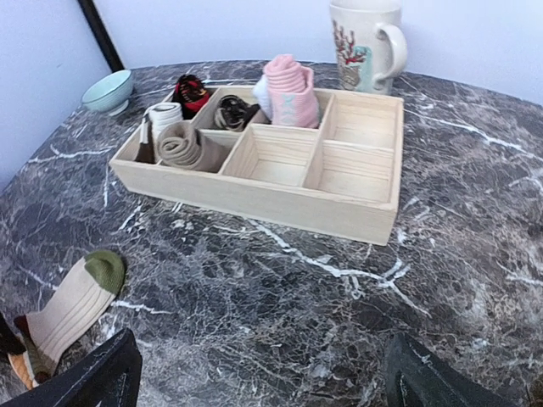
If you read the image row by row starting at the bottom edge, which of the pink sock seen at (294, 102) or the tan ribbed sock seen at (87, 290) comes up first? The tan ribbed sock.
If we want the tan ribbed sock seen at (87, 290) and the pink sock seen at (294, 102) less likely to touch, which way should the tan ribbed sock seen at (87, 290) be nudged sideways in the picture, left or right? Left.
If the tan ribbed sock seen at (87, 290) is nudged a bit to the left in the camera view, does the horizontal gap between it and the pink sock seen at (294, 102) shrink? No.
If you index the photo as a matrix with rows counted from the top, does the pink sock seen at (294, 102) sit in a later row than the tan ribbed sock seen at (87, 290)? No.
